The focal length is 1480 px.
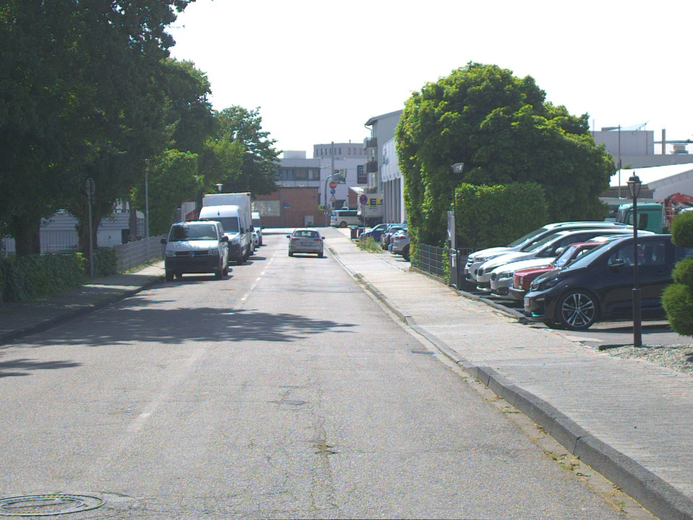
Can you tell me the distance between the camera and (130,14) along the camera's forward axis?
107 feet

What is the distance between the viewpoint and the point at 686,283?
56.0 ft

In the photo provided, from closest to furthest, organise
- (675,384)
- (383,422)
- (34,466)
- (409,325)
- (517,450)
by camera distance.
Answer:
(34,466), (517,450), (383,422), (675,384), (409,325)

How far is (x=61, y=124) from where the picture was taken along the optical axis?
3145 centimetres

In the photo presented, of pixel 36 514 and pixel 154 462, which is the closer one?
pixel 36 514

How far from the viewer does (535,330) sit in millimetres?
24845

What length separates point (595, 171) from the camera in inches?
1689

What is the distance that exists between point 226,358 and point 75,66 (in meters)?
14.2

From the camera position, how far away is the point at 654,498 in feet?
28.1

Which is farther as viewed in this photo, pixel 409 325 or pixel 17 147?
pixel 17 147

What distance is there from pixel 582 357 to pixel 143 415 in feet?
25.5

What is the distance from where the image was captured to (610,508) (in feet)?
28.0

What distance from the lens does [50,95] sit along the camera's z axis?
33451mm

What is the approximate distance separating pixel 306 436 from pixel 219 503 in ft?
9.99

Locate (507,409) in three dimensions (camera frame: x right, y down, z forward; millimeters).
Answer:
(1495, 1377, 13759)

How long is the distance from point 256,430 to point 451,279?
3180cm

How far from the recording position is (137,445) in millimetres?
11024

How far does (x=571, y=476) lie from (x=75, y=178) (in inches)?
976

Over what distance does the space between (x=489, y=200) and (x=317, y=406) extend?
2707cm

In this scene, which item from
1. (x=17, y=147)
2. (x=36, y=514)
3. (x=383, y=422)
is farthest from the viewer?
(x=17, y=147)

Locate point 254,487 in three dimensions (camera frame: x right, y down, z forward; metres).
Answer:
(-0.56, 1.38, 9.08)

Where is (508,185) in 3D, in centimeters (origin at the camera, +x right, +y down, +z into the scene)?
(444, -202, 4066)

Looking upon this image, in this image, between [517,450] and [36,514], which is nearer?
[36,514]
